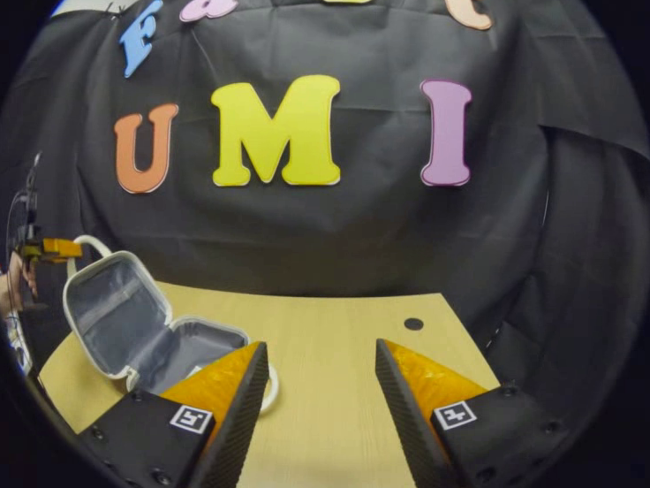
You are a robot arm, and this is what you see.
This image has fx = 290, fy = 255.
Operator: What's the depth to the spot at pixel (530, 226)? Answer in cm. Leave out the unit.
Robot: 80.0
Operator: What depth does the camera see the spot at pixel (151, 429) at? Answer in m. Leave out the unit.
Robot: 0.058
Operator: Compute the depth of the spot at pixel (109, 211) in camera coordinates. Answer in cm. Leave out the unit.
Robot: 81.0
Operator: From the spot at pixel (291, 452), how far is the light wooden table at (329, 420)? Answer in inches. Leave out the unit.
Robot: 4.2
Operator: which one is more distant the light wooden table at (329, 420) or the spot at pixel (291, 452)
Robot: light wooden table at (329, 420)
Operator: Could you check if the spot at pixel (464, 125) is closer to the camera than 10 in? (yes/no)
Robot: no
